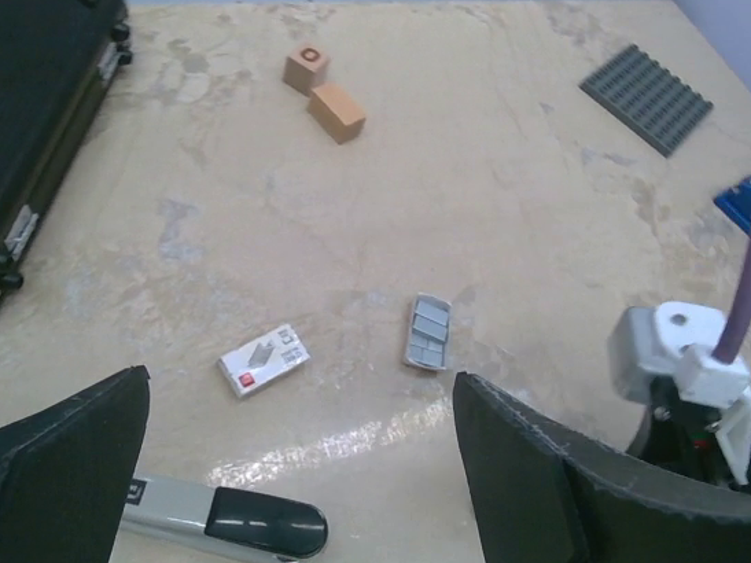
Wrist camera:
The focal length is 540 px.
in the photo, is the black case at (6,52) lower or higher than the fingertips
higher

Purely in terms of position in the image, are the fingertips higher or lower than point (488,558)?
higher

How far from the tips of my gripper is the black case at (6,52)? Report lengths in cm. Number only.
37.3

